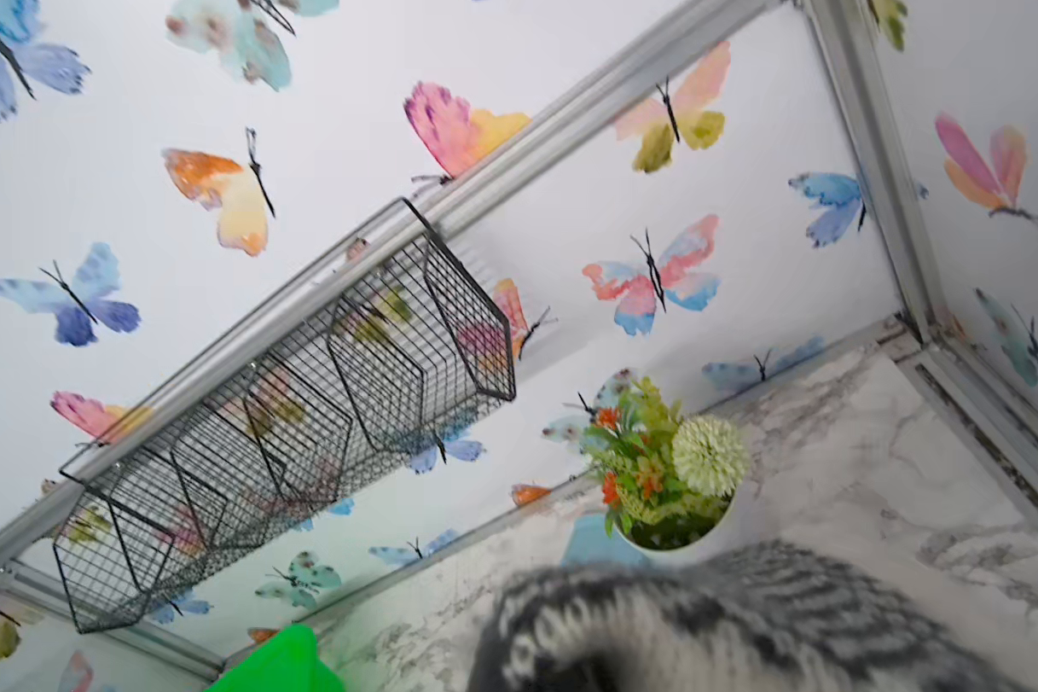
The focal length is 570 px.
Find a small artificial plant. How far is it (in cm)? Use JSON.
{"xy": [673, 464], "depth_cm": 49.0}
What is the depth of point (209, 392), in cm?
64.1
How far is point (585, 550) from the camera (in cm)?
67.8
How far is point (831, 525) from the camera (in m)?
0.541
